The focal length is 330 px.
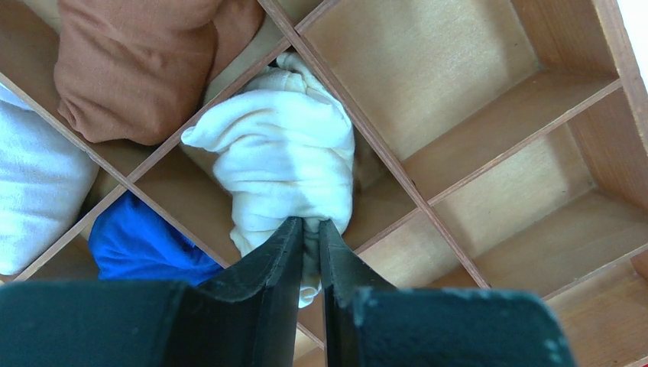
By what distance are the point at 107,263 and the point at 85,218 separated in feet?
0.090

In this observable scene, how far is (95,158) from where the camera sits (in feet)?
0.397

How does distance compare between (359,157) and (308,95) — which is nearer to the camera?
(308,95)

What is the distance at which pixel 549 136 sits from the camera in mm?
176

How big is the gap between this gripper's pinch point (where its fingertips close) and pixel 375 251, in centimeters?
7.1

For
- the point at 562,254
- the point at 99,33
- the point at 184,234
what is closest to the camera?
the point at 99,33

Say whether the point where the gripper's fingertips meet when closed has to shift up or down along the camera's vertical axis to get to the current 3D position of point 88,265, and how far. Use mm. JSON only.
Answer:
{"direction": "down", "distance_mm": 26}

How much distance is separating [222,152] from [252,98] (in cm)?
2.8

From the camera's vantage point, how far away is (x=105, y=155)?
122mm

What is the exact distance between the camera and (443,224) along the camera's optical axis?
0.143 meters

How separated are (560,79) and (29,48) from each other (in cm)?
21.2

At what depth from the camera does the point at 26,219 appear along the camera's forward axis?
13.9 cm

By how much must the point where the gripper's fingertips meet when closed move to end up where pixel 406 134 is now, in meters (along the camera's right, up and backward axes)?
(0.049, 0.045, -0.023)

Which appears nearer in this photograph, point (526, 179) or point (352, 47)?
point (352, 47)

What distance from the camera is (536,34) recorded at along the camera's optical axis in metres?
0.143

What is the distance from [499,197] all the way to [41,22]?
239 millimetres

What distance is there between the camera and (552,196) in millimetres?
192

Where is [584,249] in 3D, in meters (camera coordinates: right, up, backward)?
(0.133, -0.031, -0.166)

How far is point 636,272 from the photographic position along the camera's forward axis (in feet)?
0.715

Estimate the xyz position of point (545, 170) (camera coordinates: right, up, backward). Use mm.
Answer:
(126, 10, -185)

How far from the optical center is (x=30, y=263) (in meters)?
0.147

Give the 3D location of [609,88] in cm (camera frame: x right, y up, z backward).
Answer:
(10.3, 3.6, -11.7)

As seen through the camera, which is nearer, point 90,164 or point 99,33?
point 99,33

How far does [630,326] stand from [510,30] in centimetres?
19.8

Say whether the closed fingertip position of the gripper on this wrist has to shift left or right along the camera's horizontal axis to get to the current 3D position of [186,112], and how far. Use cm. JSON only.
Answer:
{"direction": "left", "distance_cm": 5.1}

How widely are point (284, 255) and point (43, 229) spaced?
0.121 meters

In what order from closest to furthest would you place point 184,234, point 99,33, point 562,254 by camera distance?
point 99,33 → point 184,234 → point 562,254
